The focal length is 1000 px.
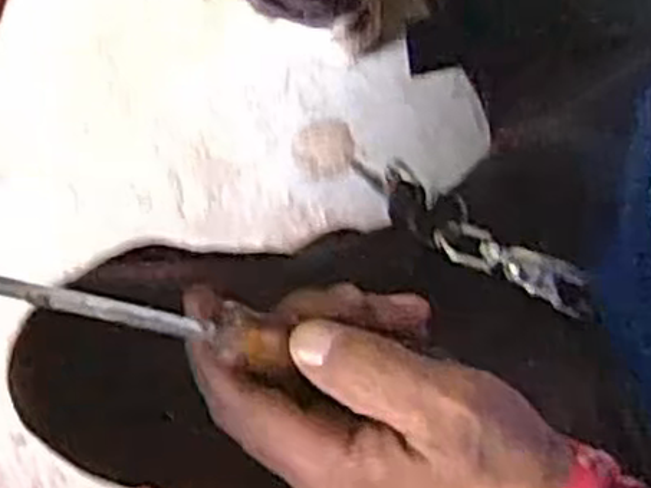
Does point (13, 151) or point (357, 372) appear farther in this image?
point (13, 151)

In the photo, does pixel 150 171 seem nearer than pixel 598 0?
No

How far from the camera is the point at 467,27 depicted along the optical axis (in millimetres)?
539

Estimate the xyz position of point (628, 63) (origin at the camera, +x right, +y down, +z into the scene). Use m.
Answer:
(0.160, -0.095, 0.526)

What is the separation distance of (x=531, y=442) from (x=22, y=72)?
0.793 meters

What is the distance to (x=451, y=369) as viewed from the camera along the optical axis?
346 mm

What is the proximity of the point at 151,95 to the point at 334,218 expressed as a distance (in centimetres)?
23.6

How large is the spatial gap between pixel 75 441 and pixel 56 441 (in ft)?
0.034

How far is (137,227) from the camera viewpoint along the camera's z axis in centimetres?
99.1

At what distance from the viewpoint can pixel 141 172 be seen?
1005 millimetres

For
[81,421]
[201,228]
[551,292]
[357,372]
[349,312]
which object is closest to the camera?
[357,372]

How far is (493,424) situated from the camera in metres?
0.338

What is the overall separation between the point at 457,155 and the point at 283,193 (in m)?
0.174

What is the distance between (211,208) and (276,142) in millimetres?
90

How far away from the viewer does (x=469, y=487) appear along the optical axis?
34.0cm

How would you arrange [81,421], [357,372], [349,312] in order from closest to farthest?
[357,372] < [349,312] < [81,421]

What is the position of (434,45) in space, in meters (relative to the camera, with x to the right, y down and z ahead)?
(0.060, -0.109, 0.543)

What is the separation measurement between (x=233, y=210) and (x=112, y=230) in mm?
125

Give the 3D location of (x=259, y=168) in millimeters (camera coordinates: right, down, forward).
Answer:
(-64, -74, 971)

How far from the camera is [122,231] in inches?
38.85

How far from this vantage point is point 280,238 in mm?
961

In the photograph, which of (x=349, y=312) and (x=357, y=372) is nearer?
(x=357, y=372)

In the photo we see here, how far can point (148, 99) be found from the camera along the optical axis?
102.4cm
